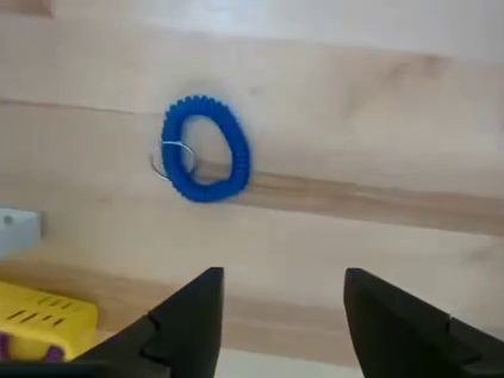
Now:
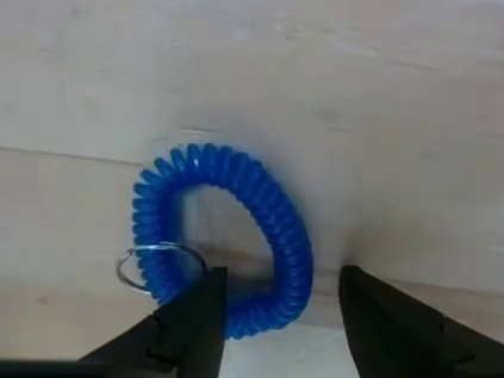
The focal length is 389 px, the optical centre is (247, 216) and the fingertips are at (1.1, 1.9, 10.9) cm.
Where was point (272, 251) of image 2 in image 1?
[231, 151]
